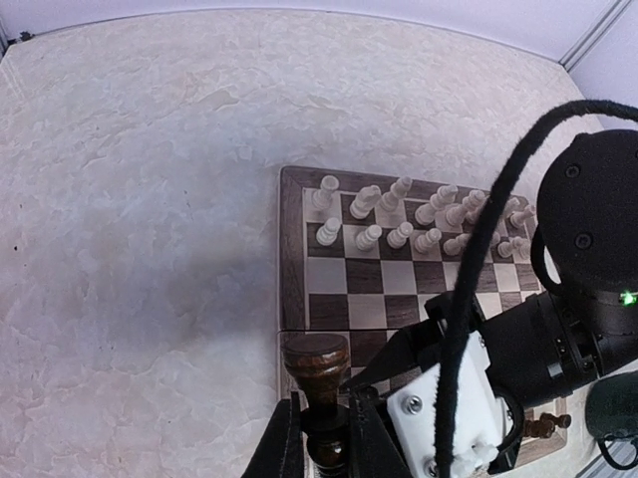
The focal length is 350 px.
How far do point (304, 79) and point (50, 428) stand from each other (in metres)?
0.44

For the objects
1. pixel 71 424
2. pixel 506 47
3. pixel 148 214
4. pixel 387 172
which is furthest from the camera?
pixel 506 47

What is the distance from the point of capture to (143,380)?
23.4 centimetres

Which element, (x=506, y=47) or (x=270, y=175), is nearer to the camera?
(x=270, y=175)

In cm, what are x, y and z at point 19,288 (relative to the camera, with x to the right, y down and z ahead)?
(-26.6, 4.3, 23.0)

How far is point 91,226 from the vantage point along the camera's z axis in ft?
0.88

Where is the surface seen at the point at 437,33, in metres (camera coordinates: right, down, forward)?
(0.202, -0.357, 0.516)

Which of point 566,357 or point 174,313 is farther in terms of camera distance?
point 174,313

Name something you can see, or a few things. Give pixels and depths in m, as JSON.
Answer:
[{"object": "counter", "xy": [151, 149], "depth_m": 0.310}, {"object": "board", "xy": [290, 259], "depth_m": 0.273}]

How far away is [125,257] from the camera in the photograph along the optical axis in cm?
26.6

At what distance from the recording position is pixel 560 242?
0.09 metres

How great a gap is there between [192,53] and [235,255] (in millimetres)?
270

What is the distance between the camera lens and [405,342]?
0.18 metres

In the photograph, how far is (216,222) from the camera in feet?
0.98

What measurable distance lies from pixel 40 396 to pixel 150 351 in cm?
11.2

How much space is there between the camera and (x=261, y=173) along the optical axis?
1.072 ft

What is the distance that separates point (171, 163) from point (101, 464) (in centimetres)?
27.3

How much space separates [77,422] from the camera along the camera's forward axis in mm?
205
